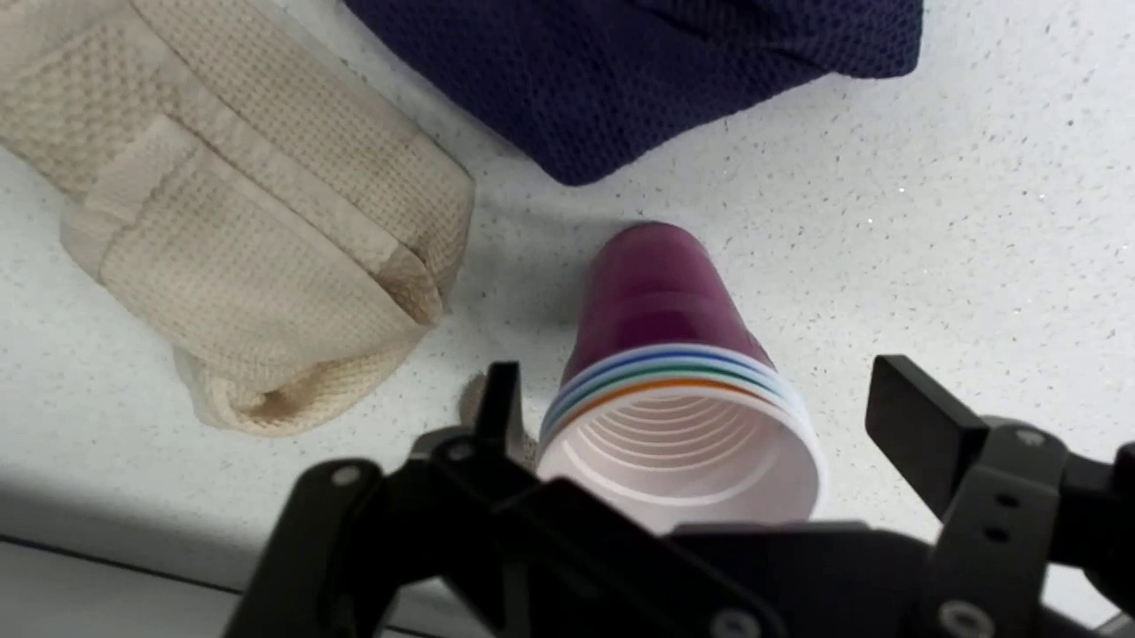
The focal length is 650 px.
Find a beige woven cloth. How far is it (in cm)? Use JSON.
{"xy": [266, 224], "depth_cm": 27.0}
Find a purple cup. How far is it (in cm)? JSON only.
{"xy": [656, 302], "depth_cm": 22.7}
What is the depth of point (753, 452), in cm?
21.4
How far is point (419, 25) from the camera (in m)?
0.238
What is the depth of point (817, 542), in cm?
9.3
